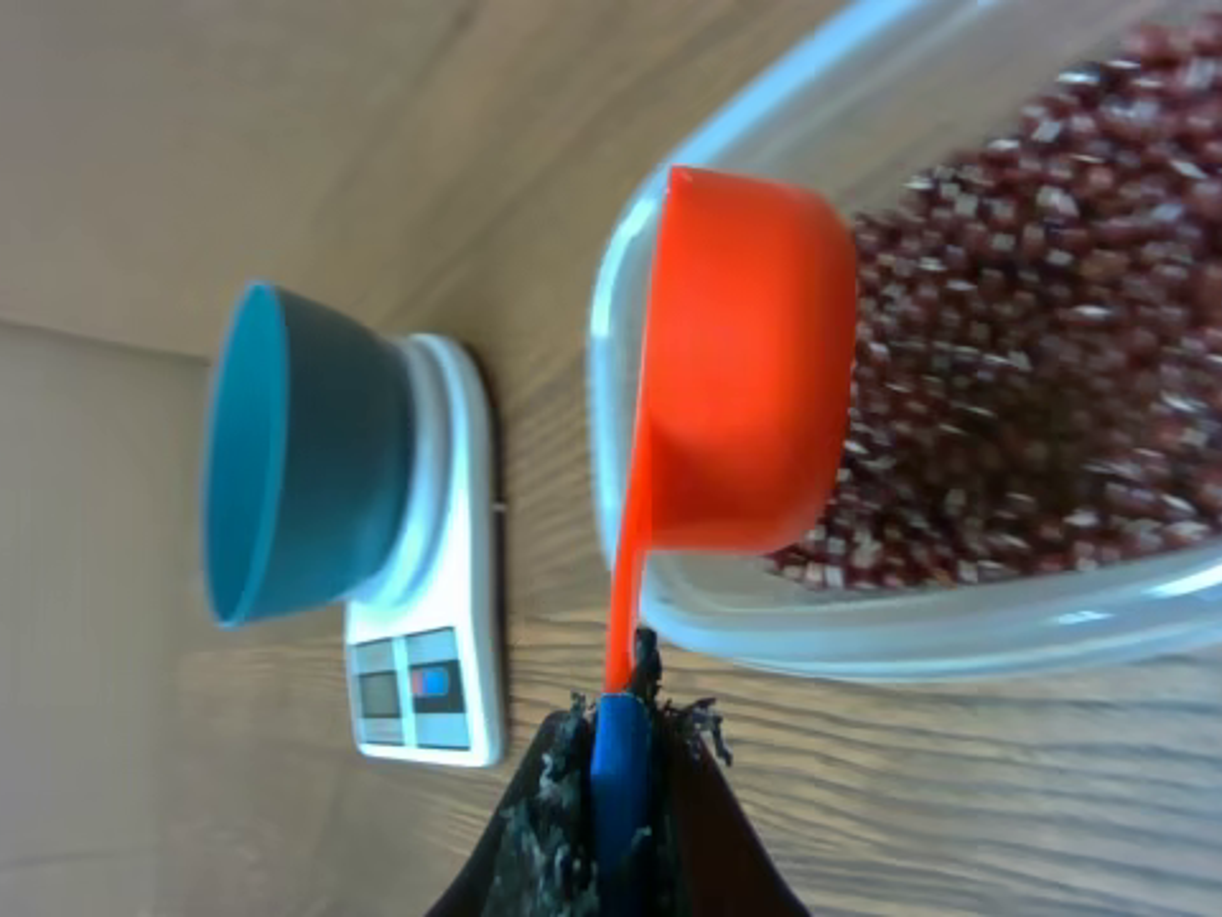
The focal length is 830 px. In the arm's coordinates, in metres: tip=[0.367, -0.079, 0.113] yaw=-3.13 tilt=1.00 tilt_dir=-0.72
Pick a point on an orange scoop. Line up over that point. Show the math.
Orange scoop: pixel (749, 296)
Going straight down, the gripper lands at: (1097, 686)
Error right in the picture ≈ 0.005 m (as if seen from straight overhead; perspective puts the point's pixel left of the landing spot)
Error up in the picture ≈ 0.058 m
Picture right, in the arm's axes = (cos(yaw), sin(yaw)) = (cos(-3.13), sin(-3.13)) = (-1.000, -0.012)
Picture up, in the arm's axes = (-sin(yaw), cos(yaw)) = (0.012, -1.000)
Move = error right × picture right + error up × picture up = 0.005 × (-1.000, -0.012) + 0.058 × (0.012, -1.000) = (-0.004, -0.058) m
Goal = tip + move = (0.367, -0.079) + (-0.004, -0.058) = (0.363, -0.137) m
Distance to move = √((-0.004)² + (-0.058)²) = 0.058 m
Lined up before the move (within 0.02 m)? 0.058 ≥ 0.02, so no
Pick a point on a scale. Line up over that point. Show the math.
Scale: pixel (423, 622)
Going straight down, the gripper lands at: (1097, 686)
Error right in the picture ≈ -0.304 m
Error up in the picture ≈ 0.007 m
Picture right, in the arm's axes = (cos(yaw), sin(yaw)) = (cos(-3.13), sin(-3.13)) = (-1.000, -0.012)
Picture up, in the arm's axes = (-sin(yaw), cos(yaw)) = (0.012, -1.000)
Move = error right × picture right + error up × picture up = -0.304 × (-1.000, -0.012) + 0.007 × (0.012, -1.000) = (0.304, -0.003) m
Goal = tip + move = (0.367, -0.079) + (0.304, -0.003) = (0.671, -0.082) m
Distance to move = √(0.304² + (-0.003)²) = 0.304 m
Lined up before the move (within 0.02 m)? 0.304 ≥ 0.02, so no
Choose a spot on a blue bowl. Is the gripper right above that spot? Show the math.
Blue bowl: pixel (309, 449)
Going straight down, the gripper lands at: (1097, 686)
Error right in the picture ≈ -0.270 m
Error up in the picture ≈ 0.078 m
Picture right, in the arm's axes = (cos(yaw), sin(yaw)) = (cos(-3.13), sin(-3.13)) = (-1.000, -0.012)
Picture up, in the arm's axes = (-sin(yaw), cos(yaw)) = (0.012, -1.000)
Move = error right × picture right + error up × picture up = -0.270 × (-1.000, -0.012) + 0.078 × (0.012, -1.000) = (0.271, -0.075) m
Goal = tip + move = (0.367, -0.079) + (0.271, -0.075) = (0.638, -0.154) m
Distance to move = √(0.271² + (-0.075)²) = 0.281 m
Lined up (within 0.02 m)? 0.281 ≥ 0.02, so no
